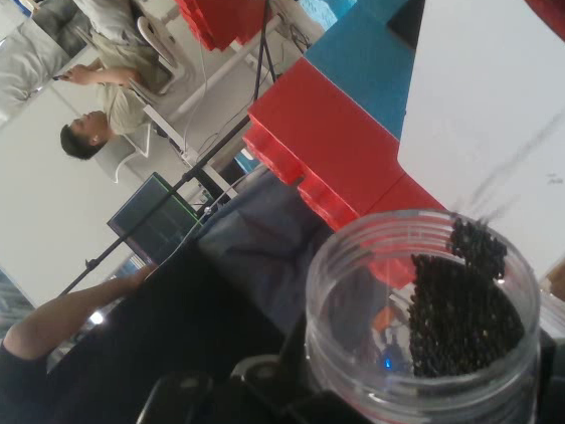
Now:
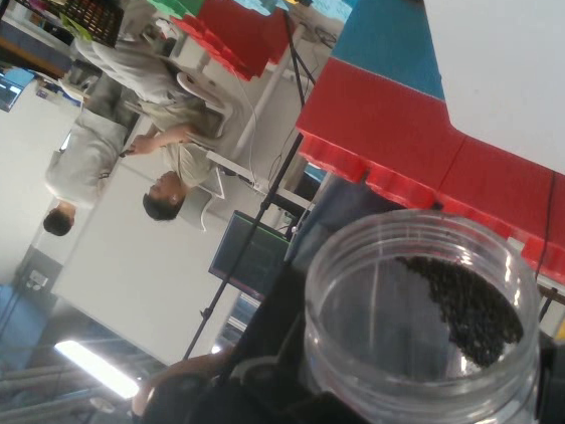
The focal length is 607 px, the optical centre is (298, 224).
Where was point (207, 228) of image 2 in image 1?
[119, 181]
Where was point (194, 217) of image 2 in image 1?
[109, 166]
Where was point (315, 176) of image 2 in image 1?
[242, 165]
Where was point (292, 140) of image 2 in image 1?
[234, 123]
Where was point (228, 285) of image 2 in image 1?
[123, 244]
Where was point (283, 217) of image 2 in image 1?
[200, 194]
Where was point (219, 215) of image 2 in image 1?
[136, 172]
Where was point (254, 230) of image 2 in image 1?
[168, 198]
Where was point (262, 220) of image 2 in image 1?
[179, 191]
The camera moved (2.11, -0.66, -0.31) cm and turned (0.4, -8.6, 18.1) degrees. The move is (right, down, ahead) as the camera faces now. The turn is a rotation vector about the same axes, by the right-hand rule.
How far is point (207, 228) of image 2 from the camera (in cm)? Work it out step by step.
In image 1: (119, 181)
Lens distortion: small
Corrected for the turn = (119, 181) rotated by (-0.4, 8.6, -18.1) degrees = (209, 228)
Parallax in x = 209 - 207 = 2 px, too small to triangulate
Depth ~ 317.1 cm
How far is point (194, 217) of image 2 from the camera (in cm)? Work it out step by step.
In image 1: (109, 166)
Lens distortion: small
Corrected for the turn = (109, 166) rotated by (-0.4, 8.6, -18.1) degrees = (196, 218)
Parallax in x = 196 - 194 = 2 px, too small to triangulate
Depth ~ 319.4 cm
